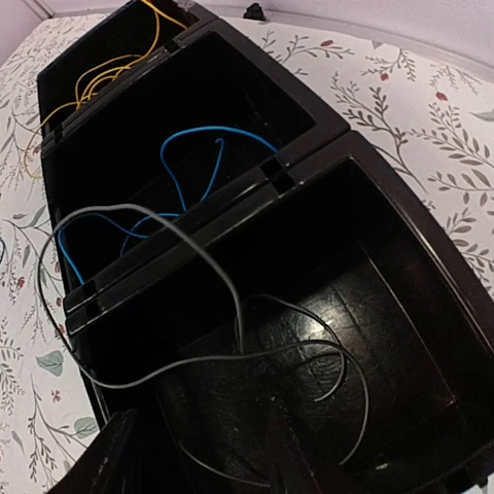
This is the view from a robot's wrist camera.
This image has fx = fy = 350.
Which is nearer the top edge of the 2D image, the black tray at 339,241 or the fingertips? the black tray at 339,241
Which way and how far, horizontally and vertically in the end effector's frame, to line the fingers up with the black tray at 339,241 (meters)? right 0.066 meters / up 0.022 meters
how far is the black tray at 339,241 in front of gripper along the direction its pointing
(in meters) approx. 0.081 meters
